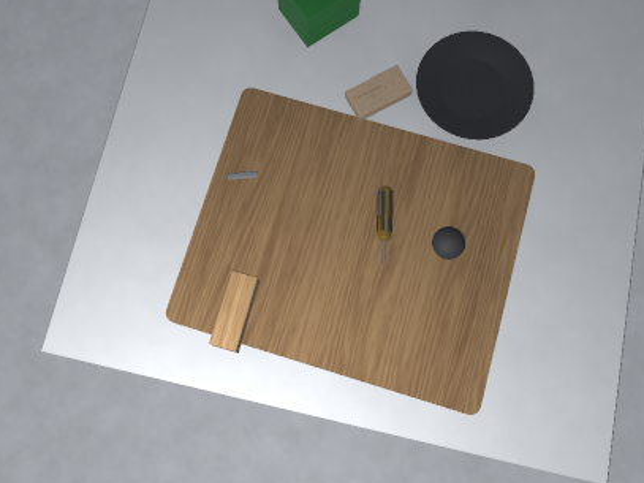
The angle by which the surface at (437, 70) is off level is 23 deg.
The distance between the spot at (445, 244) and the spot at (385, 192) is 99 millimeters.
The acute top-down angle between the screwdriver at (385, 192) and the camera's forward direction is 2 deg.
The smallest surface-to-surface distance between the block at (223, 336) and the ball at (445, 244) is 214 millimeters.
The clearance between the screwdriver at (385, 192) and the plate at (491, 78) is 101 millimeters.
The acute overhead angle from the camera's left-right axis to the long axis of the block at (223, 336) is 75 deg.
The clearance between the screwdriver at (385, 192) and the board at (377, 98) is 94 millimeters.
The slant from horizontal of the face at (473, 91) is 0 deg.
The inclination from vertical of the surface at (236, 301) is 90 deg.
